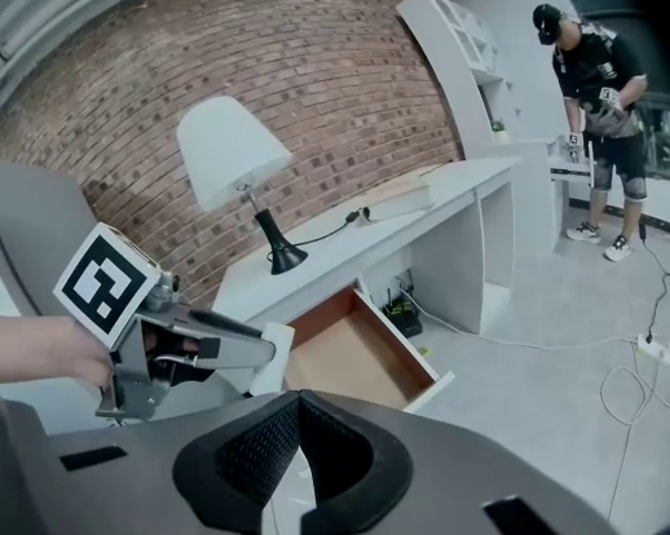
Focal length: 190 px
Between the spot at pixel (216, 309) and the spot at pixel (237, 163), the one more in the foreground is the spot at pixel (237, 163).
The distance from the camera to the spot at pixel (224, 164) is two hundred seventy-one millimetres.
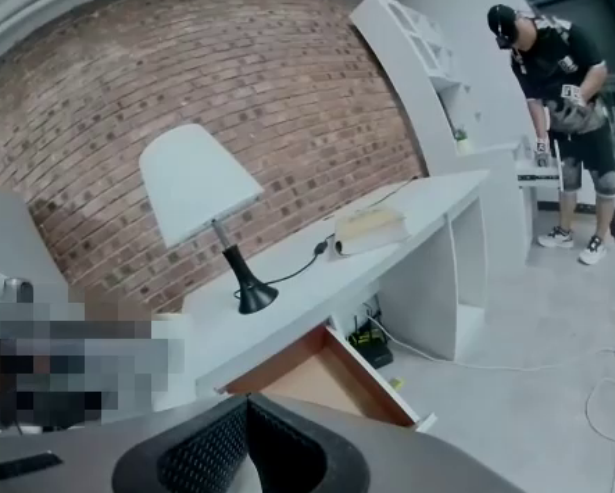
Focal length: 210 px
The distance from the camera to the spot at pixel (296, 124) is one thousand twenty millimetres.
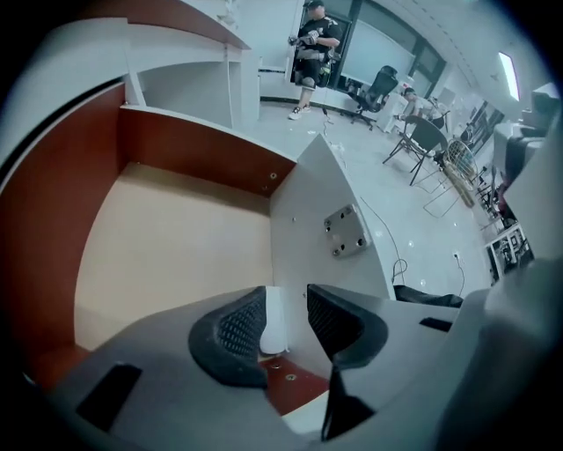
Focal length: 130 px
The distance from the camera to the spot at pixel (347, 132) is one thousand five hundred seventy-one millimetres.
